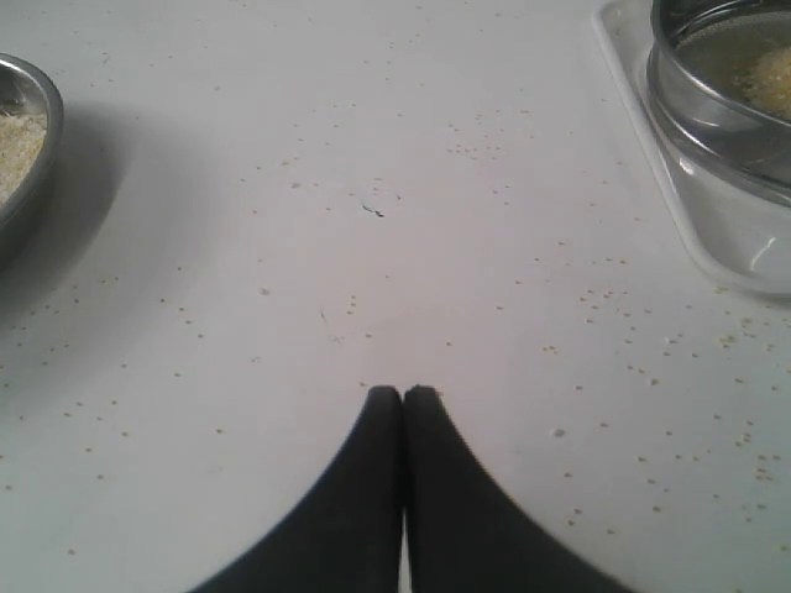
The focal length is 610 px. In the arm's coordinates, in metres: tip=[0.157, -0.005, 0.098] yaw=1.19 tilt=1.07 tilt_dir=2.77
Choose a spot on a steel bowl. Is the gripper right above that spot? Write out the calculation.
Steel bowl: pixel (29, 92)
Going straight down, the gripper lands at: (406, 586)
Offset right in the picture ≈ -0.220 m
Offset up in the picture ≈ 0.264 m
Picture right, in the arm's axes = (cos(yaw), sin(yaw)) = (cos(1.19), sin(1.19)) = (0.372, 0.928)
Picture up, in the arm's axes = (-sin(yaw), cos(yaw)) = (-0.928, 0.372)
Move = offset right * picture right + offset up * picture up = -0.220 * (0.372, 0.928) + 0.264 * (-0.928, 0.372) = (-0.327, -0.106) m
Goal = tip + move = (0.157, -0.005) + (-0.327, -0.106) = (-0.170, -0.111) m
Distance to move = sqrt((-0.327)^2 + (-0.106)^2) = 0.344 m
Lined up (within 0.02 m)? 0.344 >= 0.02, so no
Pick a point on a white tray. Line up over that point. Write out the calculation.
White tray: pixel (734, 234)
Going straight down, the gripper lands at: (406, 586)
Offset right in the picture ≈ 0.161 m
Offset up in the picture ≈ 0.154 m
Picture right, in the arm's axes = (cos(yaw), sin(yaw)) = (cos(1.19), sin(1.19)) = (0.372, 0.928)
Picture up, in the arm's axes = (-sin(yaw), cos(yaw)) = (-0.928, 0.372)
Move = offset right * picture right + offset up * picture up = 0.161 * (0.372, 0.928) + 0.154 * (-0.928, 0.372) = (-0.083, 0.207) m
Goal = tip + move = (0.157, -0.005) + (-0.083, 0.207) = (0.074, 0.202) m
Distance to move = sqrt((-0.083)^2 + 0.207^2) = 0.223 m
Lined up before the move (within 0.02 m)? 0.223 >= 0.02, so no
